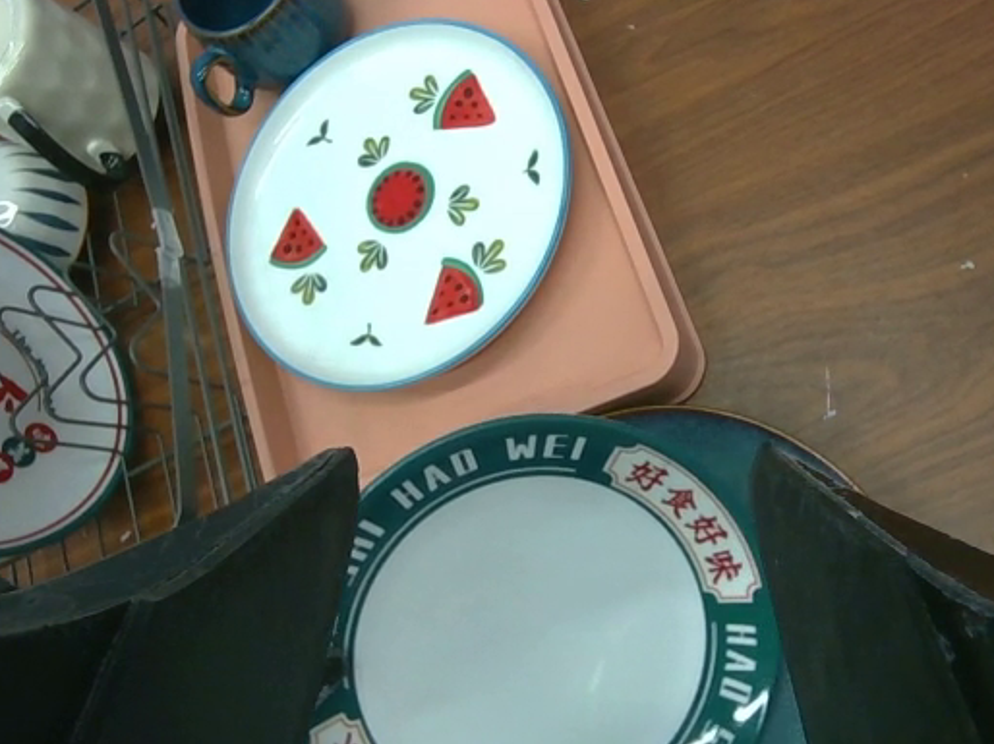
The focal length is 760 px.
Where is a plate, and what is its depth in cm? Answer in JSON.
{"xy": [399, 205], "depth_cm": 40.8}
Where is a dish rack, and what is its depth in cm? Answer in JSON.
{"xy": [142, 269], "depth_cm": 49.6}
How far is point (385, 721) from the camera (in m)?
0.299
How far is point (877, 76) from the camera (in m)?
0.362
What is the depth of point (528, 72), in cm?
38.2
